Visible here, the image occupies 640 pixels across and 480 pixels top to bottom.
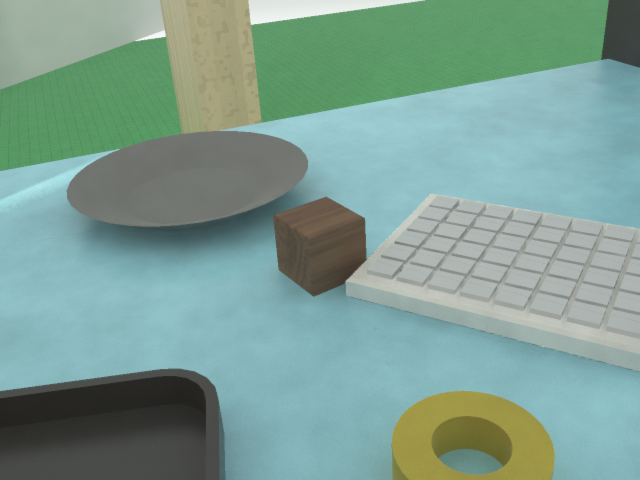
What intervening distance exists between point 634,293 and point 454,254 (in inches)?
3.97

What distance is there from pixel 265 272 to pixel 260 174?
0.486 feet

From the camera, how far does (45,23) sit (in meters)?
3.845

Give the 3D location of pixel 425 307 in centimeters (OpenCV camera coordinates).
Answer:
(5.9, 3.8, 38.4)

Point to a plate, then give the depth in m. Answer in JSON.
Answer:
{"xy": [187, 180], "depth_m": 0.575}

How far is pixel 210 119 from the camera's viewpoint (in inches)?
79.05

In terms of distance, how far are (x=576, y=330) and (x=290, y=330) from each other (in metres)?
0.151

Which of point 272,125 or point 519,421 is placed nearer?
point 519,421

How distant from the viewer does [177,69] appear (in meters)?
2.230

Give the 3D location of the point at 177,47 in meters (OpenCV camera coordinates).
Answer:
(-0.439, -0.594, 2.133)

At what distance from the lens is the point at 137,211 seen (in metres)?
0.528

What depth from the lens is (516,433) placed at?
28.2cm

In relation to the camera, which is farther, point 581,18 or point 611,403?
point 581,18

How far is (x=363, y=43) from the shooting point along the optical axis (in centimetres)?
404.4

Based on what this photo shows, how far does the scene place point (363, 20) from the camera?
4.632m

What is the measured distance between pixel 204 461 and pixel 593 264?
24.2 cm

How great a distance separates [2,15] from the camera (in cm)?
358.8
